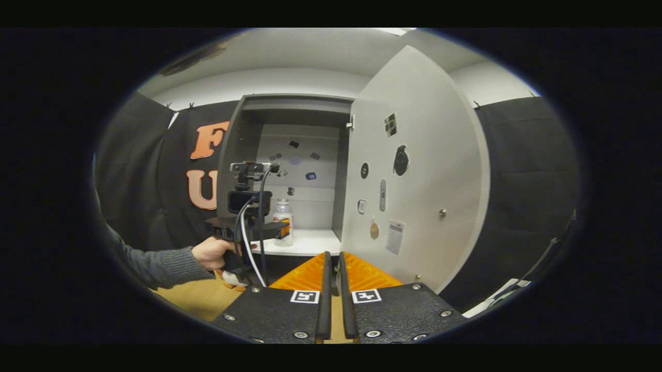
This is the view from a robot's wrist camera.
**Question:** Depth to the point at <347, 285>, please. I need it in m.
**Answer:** I'd estimate 0.088 metres.

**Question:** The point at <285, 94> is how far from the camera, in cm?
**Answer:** It's about 45.2 centimetres away.

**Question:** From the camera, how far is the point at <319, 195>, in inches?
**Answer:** Depth: 31.3 inches.

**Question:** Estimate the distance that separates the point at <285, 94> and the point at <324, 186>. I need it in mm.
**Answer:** 501 millimetres

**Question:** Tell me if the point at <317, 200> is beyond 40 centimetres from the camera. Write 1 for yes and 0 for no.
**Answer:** 1

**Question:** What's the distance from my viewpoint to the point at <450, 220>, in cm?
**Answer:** 11.6 centimetres, roughly.

